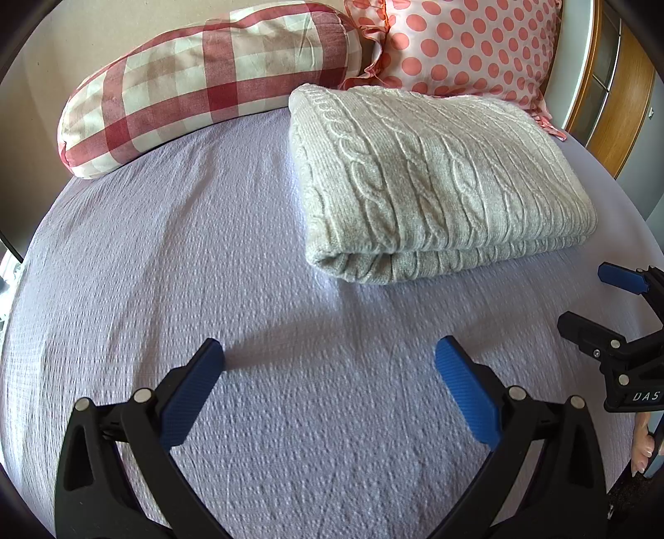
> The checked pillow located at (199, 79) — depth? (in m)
Estimated at 0.187 metres.
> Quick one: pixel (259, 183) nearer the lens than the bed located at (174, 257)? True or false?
False
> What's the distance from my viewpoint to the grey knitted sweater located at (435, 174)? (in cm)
That's 10.9 centimetres.
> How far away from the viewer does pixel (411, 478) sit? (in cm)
8.0 centimetres from the camera.
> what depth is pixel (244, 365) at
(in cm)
Approximately 10.8 centimetres.
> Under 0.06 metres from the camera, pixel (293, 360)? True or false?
False
